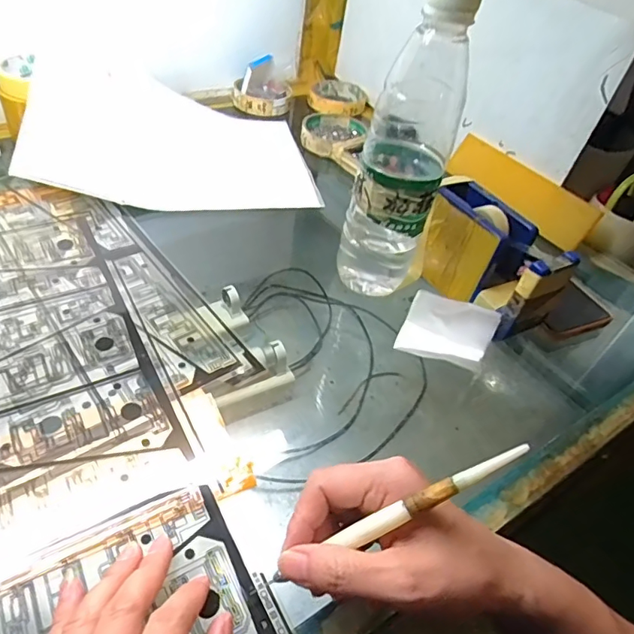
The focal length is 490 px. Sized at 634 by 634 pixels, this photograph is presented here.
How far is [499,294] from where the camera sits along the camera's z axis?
0.41 metres

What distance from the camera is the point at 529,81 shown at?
54.5 cm

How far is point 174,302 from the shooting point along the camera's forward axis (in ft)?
1.29

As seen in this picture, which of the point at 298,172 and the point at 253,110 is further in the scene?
the point at 253,110

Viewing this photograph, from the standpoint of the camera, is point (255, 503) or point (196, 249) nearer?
point (255, 503)

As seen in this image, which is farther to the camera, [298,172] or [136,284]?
[298,172]

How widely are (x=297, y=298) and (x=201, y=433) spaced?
0.36 m

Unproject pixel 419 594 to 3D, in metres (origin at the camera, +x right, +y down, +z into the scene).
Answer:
(0.045, 0.123, 0.214)

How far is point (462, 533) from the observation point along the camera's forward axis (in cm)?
23.4

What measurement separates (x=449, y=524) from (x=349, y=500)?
0.05 m

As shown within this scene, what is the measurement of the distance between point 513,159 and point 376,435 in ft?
1.16

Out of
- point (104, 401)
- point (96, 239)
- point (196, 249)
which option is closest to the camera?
point (104, 401)

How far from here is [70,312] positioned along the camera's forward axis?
1.215ft

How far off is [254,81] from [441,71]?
0.41 metres

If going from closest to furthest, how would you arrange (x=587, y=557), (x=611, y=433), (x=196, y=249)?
(x=611, y=433) < (x=196, y=249) < (x=587, y=557)

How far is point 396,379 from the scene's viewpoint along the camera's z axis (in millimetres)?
599

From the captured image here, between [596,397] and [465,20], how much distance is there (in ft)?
1.57

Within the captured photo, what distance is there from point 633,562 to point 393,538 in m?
1.53

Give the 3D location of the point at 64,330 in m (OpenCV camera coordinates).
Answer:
(-0.190, 0.010, 0.356)

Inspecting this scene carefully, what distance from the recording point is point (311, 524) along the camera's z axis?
0.24 metres

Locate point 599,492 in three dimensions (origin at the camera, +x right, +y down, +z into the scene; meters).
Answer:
(0.799, 0.502, 1.423)

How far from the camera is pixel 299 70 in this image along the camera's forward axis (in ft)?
2.67

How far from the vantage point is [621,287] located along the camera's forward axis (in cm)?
54.2
